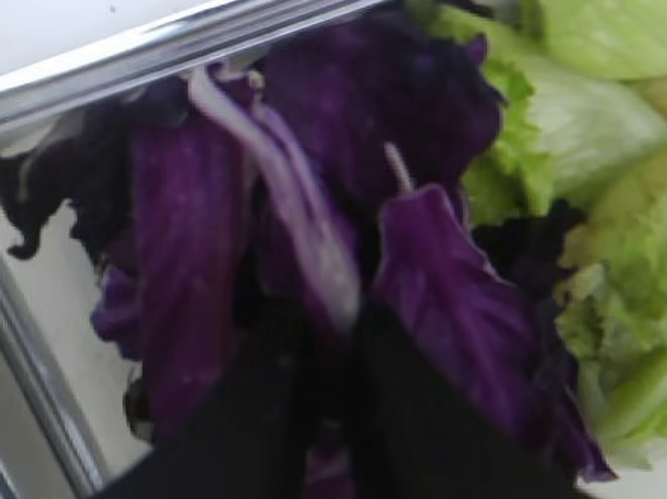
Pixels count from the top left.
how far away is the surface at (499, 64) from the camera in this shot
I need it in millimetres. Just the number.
125
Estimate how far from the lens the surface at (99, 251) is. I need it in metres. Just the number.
0.141
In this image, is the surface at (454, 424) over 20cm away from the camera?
Nope.
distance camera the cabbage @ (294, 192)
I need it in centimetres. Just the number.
12.3
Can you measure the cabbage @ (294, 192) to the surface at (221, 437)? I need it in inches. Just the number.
2.1
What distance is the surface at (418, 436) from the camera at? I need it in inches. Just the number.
3.1
